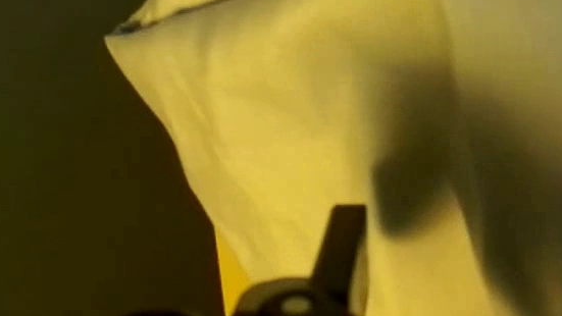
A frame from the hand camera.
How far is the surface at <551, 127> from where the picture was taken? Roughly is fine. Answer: 12 cm.
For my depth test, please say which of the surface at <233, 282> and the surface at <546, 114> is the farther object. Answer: The surface at <233, 282>.
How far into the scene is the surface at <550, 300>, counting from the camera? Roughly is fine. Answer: 12 cm.
